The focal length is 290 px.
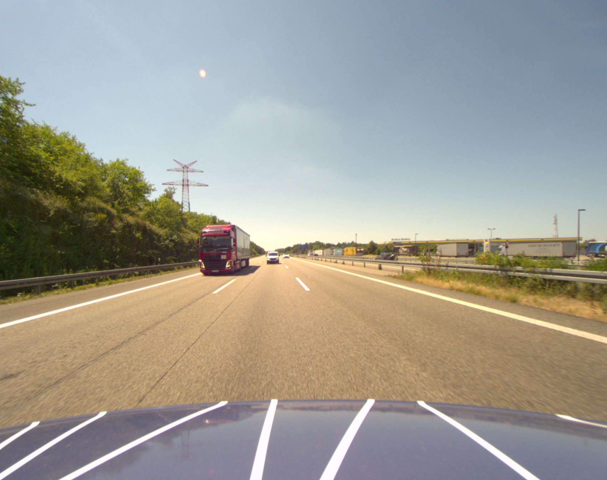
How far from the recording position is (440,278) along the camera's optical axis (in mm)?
13783

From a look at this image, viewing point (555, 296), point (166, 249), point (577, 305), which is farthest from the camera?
point (166, 249)

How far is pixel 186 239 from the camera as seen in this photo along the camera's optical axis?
40.1 metres

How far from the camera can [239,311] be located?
8040 mm

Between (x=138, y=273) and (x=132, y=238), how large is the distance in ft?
14.4

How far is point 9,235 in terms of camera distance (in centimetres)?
1246

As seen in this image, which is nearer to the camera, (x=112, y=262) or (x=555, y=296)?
(x=555, y=296)

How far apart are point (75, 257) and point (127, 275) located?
176 inches

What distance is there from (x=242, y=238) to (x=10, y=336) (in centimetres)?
2190

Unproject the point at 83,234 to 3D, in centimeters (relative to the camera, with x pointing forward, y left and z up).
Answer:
(1740, 1460, 35)

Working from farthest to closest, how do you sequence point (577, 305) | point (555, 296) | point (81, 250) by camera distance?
point (81, 250), point (555, 296), point (577, 305)

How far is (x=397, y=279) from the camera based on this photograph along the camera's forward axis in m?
15.4

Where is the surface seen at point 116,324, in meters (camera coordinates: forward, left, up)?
(6.49, 4.68, -2.09)

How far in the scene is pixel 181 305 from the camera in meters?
9.14

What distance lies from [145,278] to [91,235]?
15.7ft

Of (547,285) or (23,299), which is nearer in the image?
(547,285)

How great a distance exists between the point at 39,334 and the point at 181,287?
828cm

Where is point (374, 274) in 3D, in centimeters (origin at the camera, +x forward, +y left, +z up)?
(1905, -445, -230)

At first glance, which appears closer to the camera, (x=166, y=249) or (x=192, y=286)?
(x=192, y=286)

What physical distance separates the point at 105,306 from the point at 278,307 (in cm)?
602

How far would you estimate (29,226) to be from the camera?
540 inches

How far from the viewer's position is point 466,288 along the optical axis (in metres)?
11.0

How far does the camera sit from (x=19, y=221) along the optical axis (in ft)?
43.1
